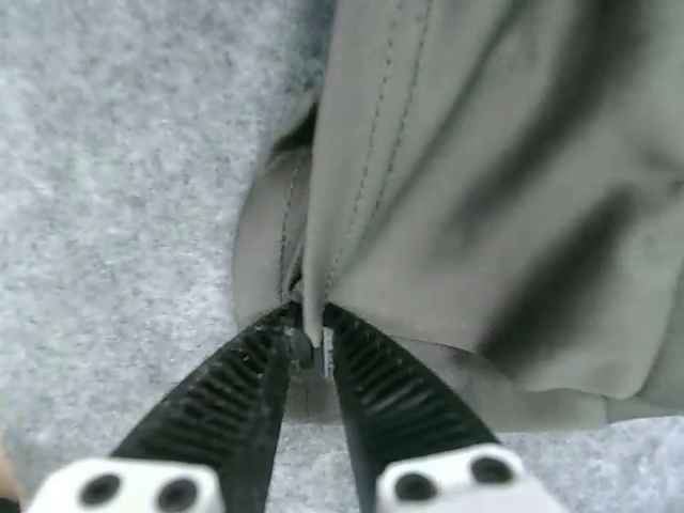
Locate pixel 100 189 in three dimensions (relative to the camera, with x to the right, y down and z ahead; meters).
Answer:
(-0.056, -0.014, 0.117)

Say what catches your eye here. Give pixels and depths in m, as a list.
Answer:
- olive shirt (481, 192): 0.119 m

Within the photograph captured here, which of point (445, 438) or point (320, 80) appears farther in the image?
point (320, 80)

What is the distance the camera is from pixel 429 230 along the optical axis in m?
0.12

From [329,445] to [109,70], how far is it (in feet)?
0.41

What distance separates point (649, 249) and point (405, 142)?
0.06m

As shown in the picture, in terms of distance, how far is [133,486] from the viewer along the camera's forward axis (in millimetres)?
72

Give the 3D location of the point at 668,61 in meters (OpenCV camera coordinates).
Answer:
(0.071, -0.040, 0.103)

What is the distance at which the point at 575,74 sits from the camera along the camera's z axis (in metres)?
0.11

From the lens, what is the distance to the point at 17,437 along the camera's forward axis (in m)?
0.15

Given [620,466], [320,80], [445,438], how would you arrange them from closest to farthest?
[445,438] → [320,80] → [620,466]

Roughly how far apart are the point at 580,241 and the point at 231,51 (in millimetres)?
93

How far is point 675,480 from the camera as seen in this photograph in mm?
175

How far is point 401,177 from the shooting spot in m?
0.12

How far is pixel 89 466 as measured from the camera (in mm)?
75

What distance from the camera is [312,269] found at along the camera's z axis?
0.12 metres

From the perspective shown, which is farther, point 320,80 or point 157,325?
point 157,325

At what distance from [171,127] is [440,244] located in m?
0.07
